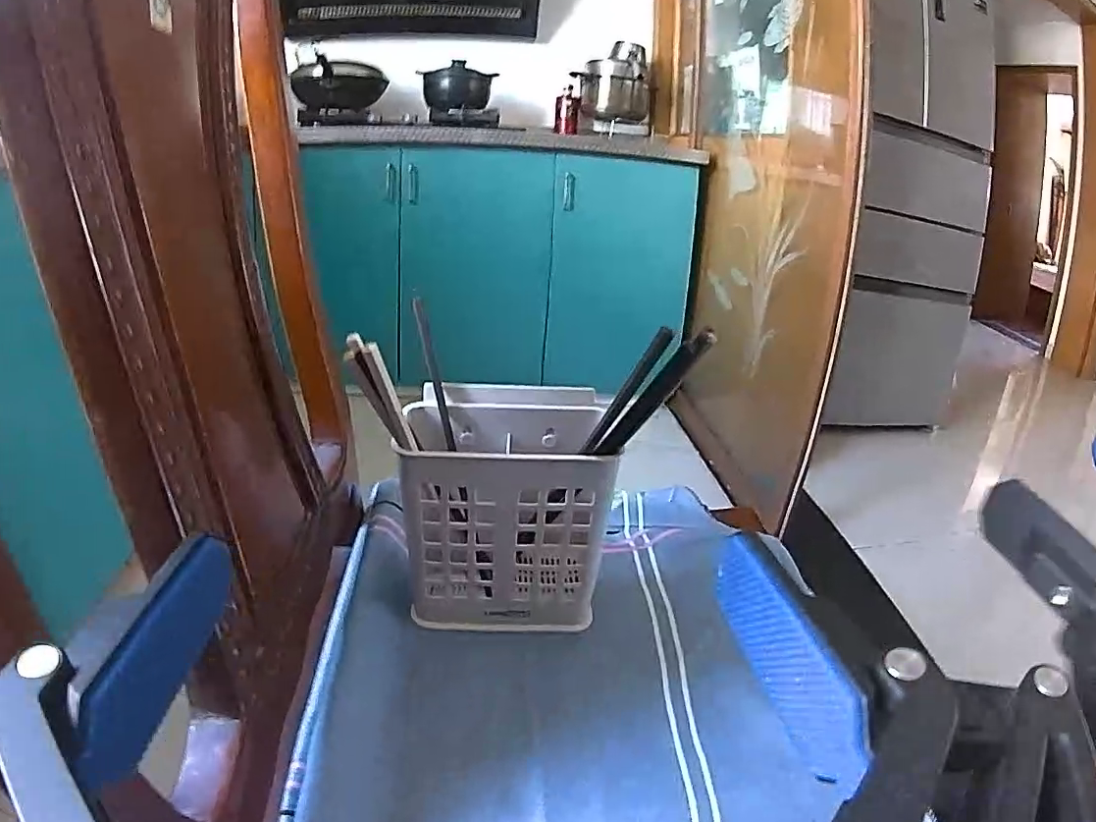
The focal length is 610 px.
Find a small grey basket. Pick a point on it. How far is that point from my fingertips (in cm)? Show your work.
Where the fingertips would meet: at (468, 527), depth ≈ 13.1 cm
Small grey basket: at (508, 518), depth ≈ 38.1 cm
Forward = object depth − fingertip depth = 38.1 − 13.1 = 25.0 cm
Right of the fingertips ≈ 2.5 cm
Down from the fingertips ≈ 6.1 cm
Total distance = √(forward² + right² + down²) = √(25.0² + 2.5² + 6.1²) = 25.9 cm
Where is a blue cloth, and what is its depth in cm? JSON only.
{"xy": [591, 810], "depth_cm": 27.2}
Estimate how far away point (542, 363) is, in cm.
179.3
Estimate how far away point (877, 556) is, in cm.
112.4
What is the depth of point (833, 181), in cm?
94.8
